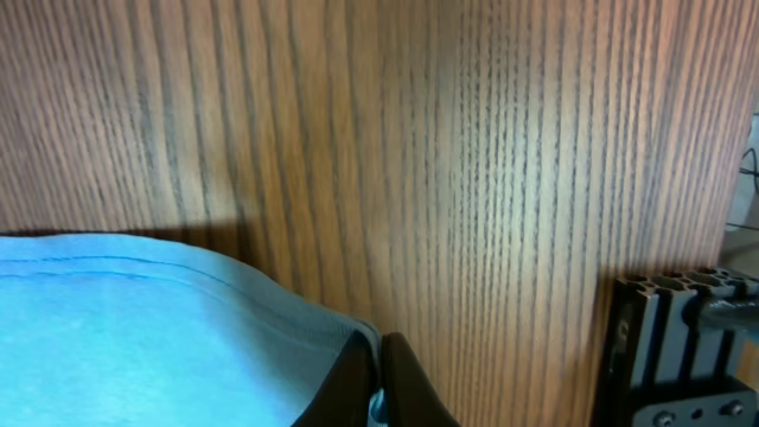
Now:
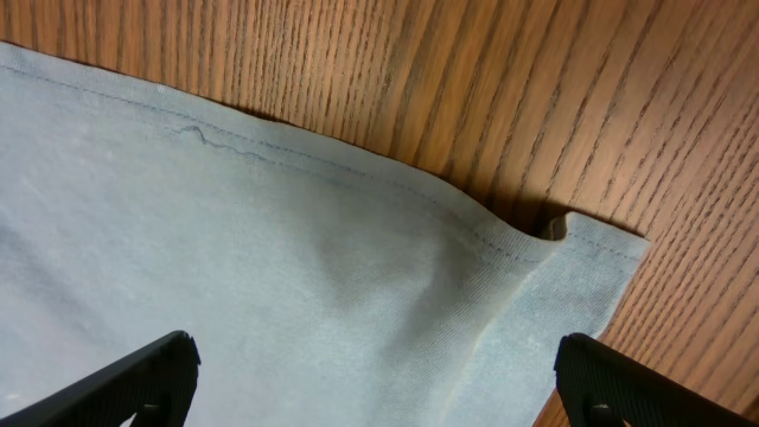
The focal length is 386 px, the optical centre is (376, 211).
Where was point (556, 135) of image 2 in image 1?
[321, 156]
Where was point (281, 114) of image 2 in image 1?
[57, 221]
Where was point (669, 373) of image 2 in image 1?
[518, 321]
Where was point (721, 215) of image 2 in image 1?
[486, 175]
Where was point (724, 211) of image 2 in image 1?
[486, 172]
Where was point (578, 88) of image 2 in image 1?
[319, 112]
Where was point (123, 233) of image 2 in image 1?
out of view
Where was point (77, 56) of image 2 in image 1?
out of view
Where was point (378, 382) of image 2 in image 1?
out of view
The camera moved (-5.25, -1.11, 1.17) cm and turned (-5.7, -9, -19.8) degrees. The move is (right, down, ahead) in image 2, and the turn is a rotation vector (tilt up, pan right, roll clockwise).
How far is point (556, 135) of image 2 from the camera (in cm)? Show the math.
Same point in image 1: (321, 156)
Lens distortion: small
Without the rotation = (321, 156) rotated by (5.7, 9, 19.8) degrees = (409, 112)
Disparity in x = 409 - 556 = -147 px
Pixels from centre = 409 - 376 = 33 px
Depth = (focal length * move right - pixels from centre * move ahead) / disparity = (386 * (-5.25) - 33 * 1.17) / (-147) = (-2026.5 - 38.61) / (-147) = -2065.11 / (-147) = 14.0 cm
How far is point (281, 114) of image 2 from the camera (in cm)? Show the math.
Same point in image 1: (57, 221)
Lens distortion: small
Without the rotation = (57, 221) rotated by (5.7, 9, 19.8) degrees = (163, 95)
Disparity in x = 163 - 281 = -118 px
Pixels from centre = 163 - 376 = -213 px
Depth = (focal length * move right - pixels from centre * move ahead) / disparity = (386 * (-5.25) - (-213) * 1.17) / (-118) = (-2026.5 - (-249.21)) / (-118) = -1777.29 / (-118) = 15.1 cm
